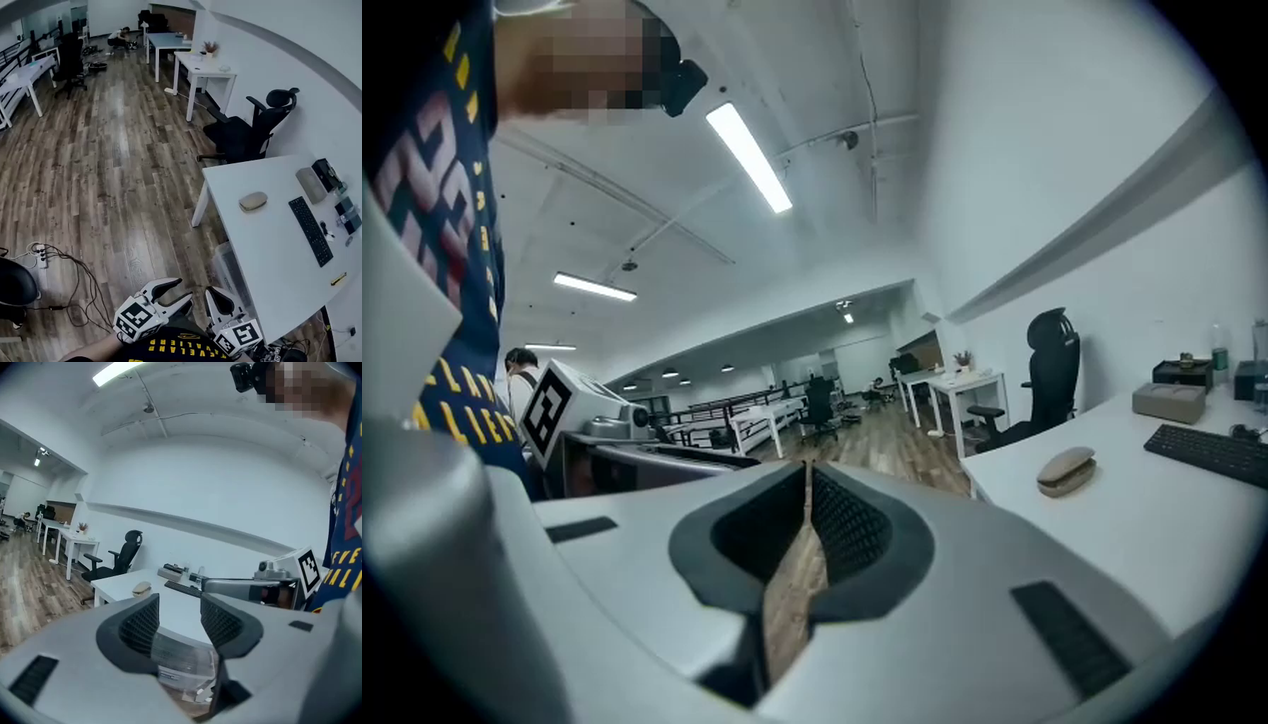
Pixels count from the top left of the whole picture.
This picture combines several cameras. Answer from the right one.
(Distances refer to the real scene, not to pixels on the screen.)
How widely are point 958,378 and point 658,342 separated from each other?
5.09m

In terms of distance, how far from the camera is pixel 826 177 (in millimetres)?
2033

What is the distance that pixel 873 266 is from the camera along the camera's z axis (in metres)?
2.98

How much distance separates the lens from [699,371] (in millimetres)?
4659

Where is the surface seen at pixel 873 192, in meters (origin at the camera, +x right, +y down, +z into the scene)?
(0.759, -2.073, 2.255)

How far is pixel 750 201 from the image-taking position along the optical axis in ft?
7.26

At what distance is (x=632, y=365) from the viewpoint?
154.37 inches

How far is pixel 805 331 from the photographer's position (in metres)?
4.51

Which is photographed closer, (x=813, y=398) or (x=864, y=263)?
(x=864, y=263)

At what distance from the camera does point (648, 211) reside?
180.0cm

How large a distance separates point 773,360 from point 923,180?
3.95 metres

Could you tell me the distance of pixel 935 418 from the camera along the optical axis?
3136 millimetres

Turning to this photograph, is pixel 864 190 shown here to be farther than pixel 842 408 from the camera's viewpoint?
No

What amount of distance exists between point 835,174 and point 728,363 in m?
4.00

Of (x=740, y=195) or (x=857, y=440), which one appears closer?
(x=740, y=195)

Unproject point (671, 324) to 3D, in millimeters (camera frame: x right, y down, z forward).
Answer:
(-2808, -666, 3790)

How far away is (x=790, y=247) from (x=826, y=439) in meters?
3.31

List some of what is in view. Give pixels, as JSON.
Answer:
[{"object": "strip light", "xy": [747, 154]}]
